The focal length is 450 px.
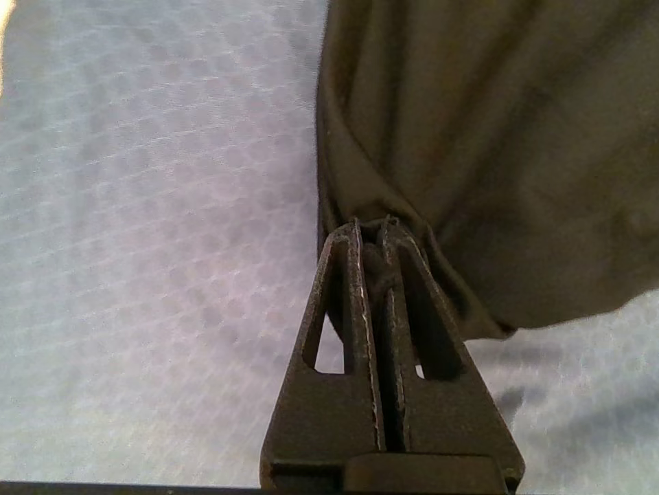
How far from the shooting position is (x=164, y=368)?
154 millimetres

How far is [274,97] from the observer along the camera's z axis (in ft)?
0.47

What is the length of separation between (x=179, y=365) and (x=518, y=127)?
0.446 feet

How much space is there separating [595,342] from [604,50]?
0.09m

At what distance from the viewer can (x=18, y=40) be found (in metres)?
0.14

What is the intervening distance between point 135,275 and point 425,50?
11.7 cm

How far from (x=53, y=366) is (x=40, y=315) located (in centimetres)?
1.9

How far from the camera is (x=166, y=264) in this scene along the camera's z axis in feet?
0.49

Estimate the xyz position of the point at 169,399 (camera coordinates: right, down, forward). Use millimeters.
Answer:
(-56, 53, 156)

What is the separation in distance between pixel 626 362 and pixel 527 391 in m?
0.04

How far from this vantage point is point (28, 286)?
5.98 inches

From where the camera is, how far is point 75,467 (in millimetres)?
162

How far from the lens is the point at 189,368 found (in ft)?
0.50

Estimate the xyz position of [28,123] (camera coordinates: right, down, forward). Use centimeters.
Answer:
(-9.9, -4.1, 14.6)

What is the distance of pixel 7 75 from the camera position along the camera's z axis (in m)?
0.15

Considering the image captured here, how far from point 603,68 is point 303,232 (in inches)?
4.08

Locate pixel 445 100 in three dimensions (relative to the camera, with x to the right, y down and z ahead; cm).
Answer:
(3.6, -4.5, 13.9)

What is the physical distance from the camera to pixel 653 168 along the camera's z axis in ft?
0.46
